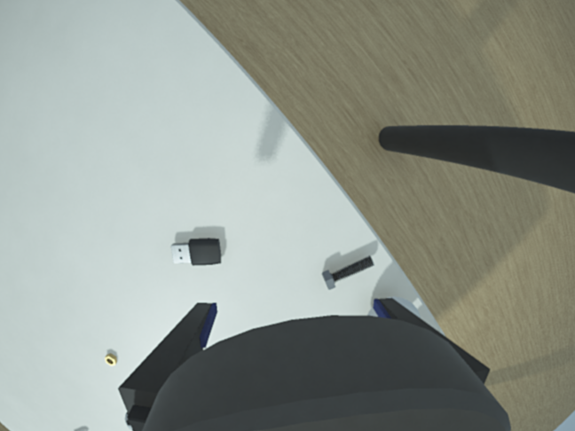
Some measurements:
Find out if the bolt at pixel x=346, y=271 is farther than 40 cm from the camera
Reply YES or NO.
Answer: NO
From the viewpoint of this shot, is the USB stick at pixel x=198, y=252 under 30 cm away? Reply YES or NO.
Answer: YES
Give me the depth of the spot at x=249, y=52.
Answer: 90.0 cm
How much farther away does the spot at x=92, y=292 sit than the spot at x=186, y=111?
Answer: 2.5 cm
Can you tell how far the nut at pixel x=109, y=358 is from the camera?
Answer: 20.6 cm
